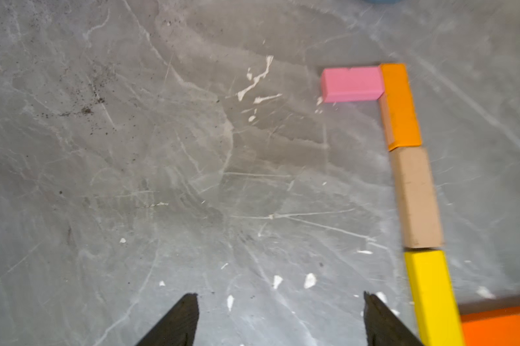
To land the fingertips on the yellow block at pixel (435, 308), translate the gripper 13 cm right, 9 cm down and 6 cm forward.
